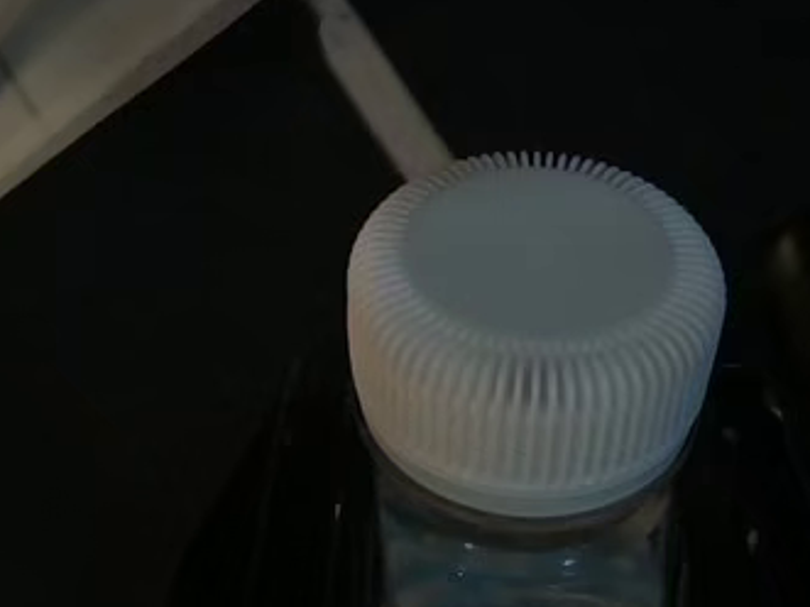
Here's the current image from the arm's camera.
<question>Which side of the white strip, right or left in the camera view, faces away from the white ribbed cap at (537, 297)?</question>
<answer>left</answer>
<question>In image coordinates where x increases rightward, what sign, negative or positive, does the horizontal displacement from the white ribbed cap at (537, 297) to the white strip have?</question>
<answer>negative</answer>
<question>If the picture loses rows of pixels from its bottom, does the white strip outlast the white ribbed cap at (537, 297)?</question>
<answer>yes</answer>
